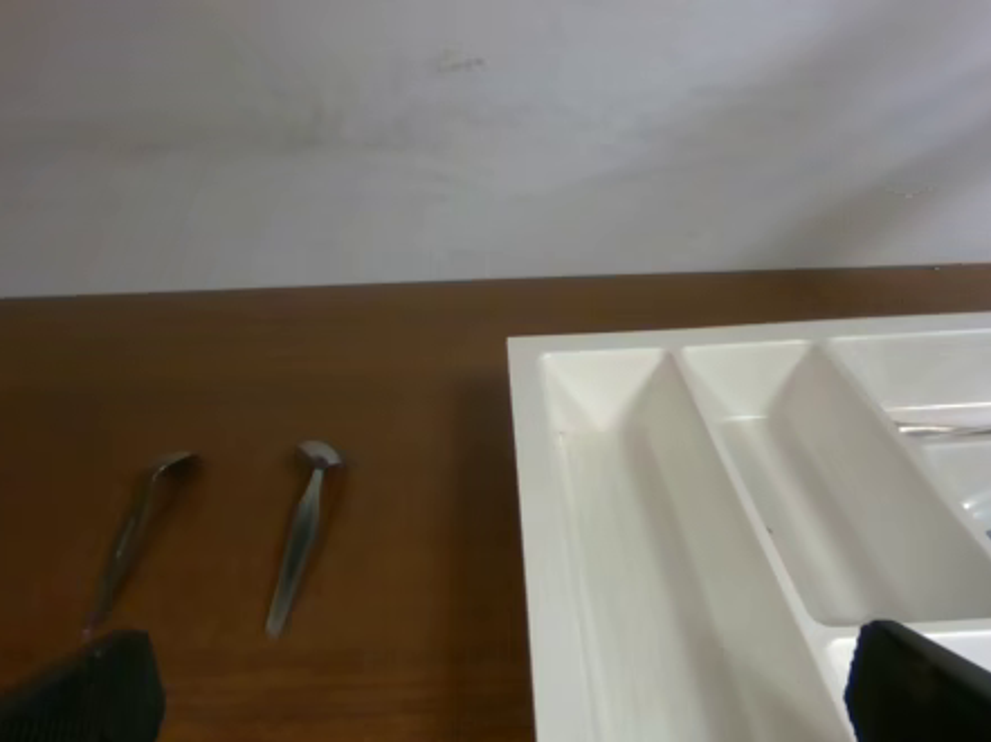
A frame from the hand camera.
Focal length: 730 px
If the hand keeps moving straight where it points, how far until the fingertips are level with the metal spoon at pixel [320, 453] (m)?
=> 0.291 metres.
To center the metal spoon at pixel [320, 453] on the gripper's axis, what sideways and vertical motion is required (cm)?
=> Left: 10.9 centimetres, then down: 13.5 centimetres.
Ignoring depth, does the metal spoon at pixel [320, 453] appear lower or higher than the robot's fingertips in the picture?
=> Higher.
